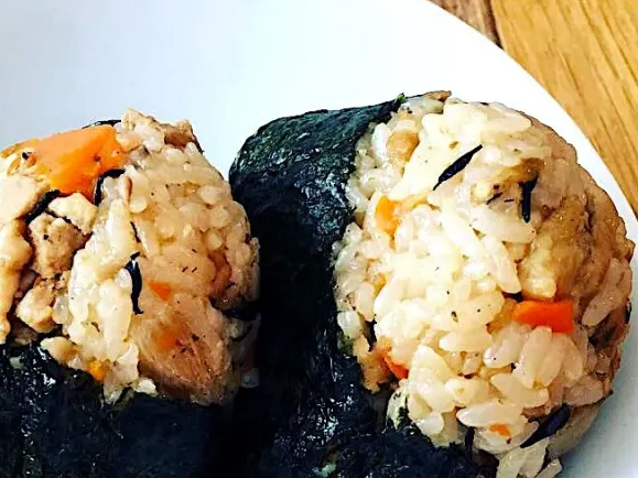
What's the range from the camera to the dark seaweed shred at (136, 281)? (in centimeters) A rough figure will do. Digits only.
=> 28
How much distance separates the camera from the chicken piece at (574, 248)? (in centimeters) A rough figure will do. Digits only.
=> 28
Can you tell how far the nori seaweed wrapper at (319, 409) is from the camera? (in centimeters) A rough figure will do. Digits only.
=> 30
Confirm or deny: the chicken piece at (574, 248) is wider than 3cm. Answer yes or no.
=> No
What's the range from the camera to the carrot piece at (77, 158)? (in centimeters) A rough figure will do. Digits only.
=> 29
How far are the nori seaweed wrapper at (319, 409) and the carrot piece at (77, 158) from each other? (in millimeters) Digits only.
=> 56
